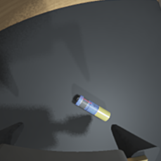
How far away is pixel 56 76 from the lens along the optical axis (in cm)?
16.8

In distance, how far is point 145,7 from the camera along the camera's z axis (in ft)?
0.762

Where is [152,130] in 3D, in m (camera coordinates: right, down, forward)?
(0.135, 0.093, 0.186)

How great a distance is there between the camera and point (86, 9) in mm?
195

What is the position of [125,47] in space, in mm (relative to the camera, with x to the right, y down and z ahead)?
(80, -59, 198)

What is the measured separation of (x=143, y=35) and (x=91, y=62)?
0.130m

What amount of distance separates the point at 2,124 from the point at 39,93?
7.5 cm

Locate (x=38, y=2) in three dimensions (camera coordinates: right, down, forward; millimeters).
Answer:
(-74, -142, 181)

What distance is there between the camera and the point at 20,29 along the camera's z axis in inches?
6.58

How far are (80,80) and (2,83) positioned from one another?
0.374 feet

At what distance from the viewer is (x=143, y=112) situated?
0.187 m

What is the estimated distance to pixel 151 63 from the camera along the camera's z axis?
0.205m

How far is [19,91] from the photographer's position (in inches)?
6.08

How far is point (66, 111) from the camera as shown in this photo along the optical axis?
163mm

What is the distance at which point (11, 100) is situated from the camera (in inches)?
5.91
